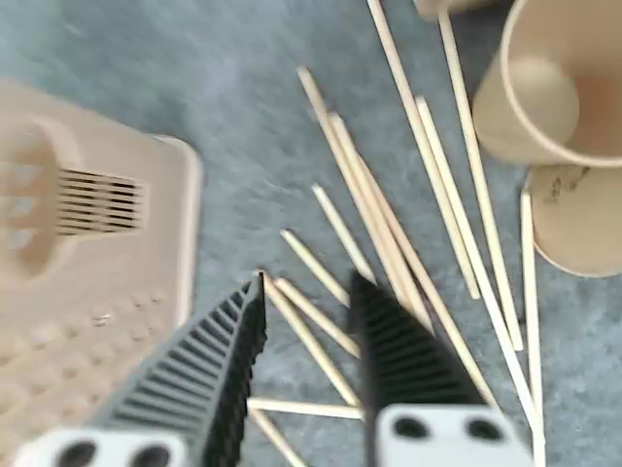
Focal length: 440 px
### Need to know the nearer one: the basket at (108,229) or the spot at pixel (260,55).
the basket at (108,229)

### how much further is the spot at pixel (500,137) than the spot at pixel (474,413) from the cam
Measure in millimeters. Write numbers in words.
one hundred twenty-one millimetres

### How far apart are the basket at (108,229) and the spot at pixel (155,81) in real space, point to point, in millimeters? Write numbers in words.
one hundred four millimetres

### How much more remote from the camera is the spot at pixel (382,249) than the spot at pixel (209,418), in millimeters? Write numbers in words.
one hundred sixty-one millimetres

### I'd like the distance from the camera to the spot at pixel (276,439). Measure in millimeters. Write numbers in words.
two hundred fifty-four millimetres

### What's the camera depth reading for the spot at pixel (155,81), in millimeters? Write numbers in words.
two hundred fifty-five millimetres

